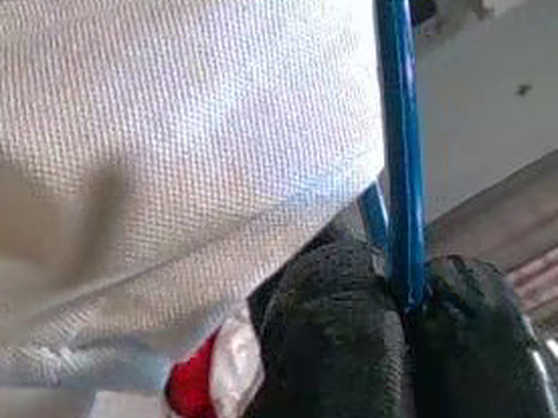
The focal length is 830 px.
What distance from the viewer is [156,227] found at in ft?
0.317

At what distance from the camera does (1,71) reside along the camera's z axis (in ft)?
0.334

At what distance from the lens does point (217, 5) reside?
0.353 feet

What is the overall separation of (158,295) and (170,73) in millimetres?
27

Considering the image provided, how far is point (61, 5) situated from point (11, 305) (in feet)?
0.127

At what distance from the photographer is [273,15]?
11.0 centimetres

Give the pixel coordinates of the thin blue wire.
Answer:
(397, 140)

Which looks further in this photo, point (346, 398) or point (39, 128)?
point (39, 128)

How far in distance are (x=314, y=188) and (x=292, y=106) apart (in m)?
0.011

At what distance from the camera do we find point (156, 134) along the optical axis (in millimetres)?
99

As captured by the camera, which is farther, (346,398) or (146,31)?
(146,31)

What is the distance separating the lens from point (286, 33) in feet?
0.360

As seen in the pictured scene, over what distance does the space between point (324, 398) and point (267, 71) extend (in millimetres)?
54

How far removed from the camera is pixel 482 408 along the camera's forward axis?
66 millimetres

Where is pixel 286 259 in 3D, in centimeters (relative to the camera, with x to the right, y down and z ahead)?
(0.1, 0.7, 10.3)

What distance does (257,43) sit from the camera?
0.353 ft

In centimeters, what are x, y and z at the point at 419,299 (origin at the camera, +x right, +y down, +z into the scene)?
(1.4, 0.9, 8.3)
